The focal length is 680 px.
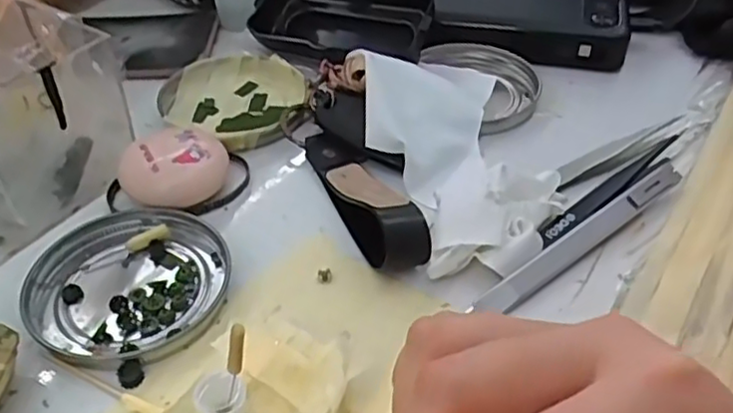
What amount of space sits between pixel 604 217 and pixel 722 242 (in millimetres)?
49

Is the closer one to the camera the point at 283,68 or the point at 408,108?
the point at 408,108

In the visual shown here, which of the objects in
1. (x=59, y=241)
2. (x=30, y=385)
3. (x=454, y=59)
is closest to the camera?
(x=30, y=385)

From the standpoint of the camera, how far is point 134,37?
0.428 metres

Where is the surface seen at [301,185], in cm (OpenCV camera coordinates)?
(-3.1, -1.0, 33.1)

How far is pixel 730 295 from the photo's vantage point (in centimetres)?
27.1

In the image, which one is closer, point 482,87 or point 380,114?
point 380,114

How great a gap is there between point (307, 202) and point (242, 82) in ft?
0.369

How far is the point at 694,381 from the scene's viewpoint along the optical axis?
137mm

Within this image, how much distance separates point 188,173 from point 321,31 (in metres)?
0.175

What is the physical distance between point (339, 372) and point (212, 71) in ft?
0.800

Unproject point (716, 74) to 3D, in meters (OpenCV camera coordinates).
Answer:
(0.208, -0.078, 0.402)

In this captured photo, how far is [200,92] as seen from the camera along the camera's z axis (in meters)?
0.389

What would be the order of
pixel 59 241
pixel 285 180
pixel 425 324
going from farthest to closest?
pixel 285 180 > pixel 59 241 > pixel 425 324

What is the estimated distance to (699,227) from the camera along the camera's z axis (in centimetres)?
29.8

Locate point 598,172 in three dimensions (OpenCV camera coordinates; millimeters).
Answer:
(115, -17, 335)

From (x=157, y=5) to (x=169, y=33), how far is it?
0.066m

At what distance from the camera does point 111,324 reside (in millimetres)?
267

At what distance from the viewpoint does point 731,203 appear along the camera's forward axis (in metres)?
0.311

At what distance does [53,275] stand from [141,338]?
56 mm

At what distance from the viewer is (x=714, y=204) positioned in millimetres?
311

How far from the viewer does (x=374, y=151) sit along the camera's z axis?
12.97 inches

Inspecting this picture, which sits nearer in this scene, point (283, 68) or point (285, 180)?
point (285, 180)
